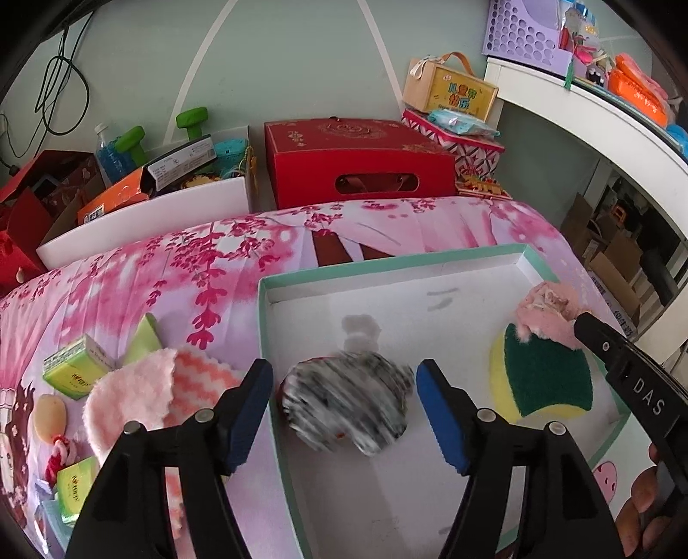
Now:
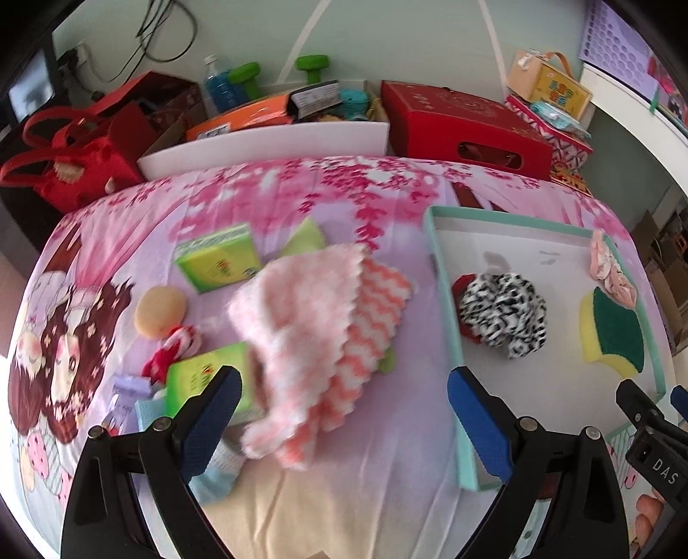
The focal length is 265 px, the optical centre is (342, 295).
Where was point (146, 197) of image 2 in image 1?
[43, 292]
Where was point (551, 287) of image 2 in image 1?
[443, 339]
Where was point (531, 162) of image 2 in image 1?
[429, 178]
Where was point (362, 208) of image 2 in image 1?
[203, 290]
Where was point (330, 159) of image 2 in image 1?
[188, 231]
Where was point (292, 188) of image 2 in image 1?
[144, 276]
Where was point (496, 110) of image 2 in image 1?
[388, 129]
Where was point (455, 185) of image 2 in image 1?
[316, 235]
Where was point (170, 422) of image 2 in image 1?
on the gripper
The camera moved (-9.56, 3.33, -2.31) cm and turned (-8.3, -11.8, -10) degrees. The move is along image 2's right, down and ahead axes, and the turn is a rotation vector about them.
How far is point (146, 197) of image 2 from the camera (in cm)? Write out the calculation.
In image 1: (43, 292)
Lens distortion: too large to triangulate
Estimated depth ≈ 29.0 cm
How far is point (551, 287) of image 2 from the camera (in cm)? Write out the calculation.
In image 1: (443, 339)
Lens distortion: too large to triangulate
Estimated depth ≈ 20.9 cm
